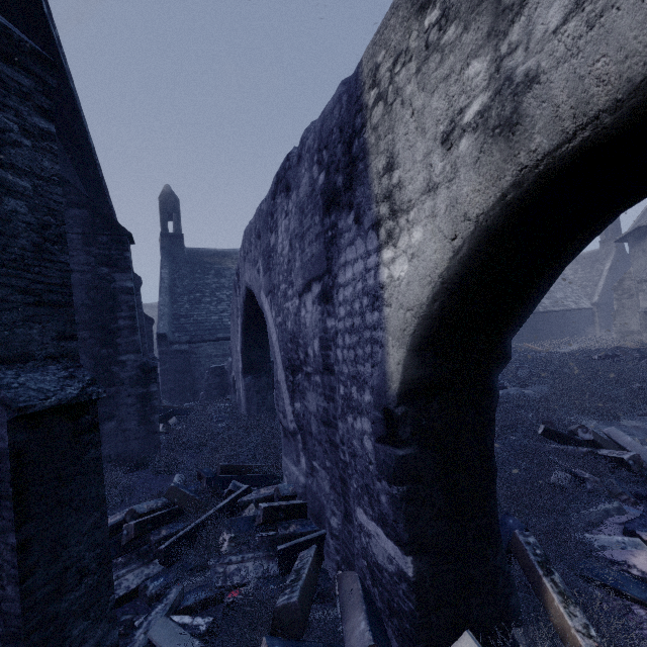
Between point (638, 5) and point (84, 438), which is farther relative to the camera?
point (84, 438)

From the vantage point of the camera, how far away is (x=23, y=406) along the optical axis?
2.04 meters

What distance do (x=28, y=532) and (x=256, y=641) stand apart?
1.76 meters

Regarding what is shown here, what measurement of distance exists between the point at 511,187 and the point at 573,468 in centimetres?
475

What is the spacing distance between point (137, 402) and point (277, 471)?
359 centimetres

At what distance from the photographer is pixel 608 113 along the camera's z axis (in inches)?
33.6

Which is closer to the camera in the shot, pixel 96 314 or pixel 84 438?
pixel 84 438

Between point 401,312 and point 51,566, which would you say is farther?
point 51,566

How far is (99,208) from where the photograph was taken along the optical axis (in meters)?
6.77

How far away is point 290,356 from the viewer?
13.2ft

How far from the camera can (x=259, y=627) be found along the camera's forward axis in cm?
234

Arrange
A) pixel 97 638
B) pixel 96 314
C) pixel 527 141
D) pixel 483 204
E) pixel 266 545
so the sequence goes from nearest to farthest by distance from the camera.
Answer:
pixel 527 141 < pixel 483 204 < pixel 97 638 < pixel 266 545 < pixel 96 314

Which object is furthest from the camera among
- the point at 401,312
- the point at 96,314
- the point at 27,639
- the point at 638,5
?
the point at 96,314

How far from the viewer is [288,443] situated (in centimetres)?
469

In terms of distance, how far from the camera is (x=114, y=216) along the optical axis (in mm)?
10828

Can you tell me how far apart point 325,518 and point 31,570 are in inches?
92.9

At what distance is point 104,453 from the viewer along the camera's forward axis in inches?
258

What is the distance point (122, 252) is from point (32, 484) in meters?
5.95

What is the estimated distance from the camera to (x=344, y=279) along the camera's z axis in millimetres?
2480

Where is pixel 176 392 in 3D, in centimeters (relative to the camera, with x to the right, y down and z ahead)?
(-652, 307, 1434)

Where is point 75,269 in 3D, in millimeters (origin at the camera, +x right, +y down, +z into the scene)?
(-5026, -1095, 6551)

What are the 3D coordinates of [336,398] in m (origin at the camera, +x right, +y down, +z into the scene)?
(0.11, 0.66, 2.82)

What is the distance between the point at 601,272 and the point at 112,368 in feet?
136
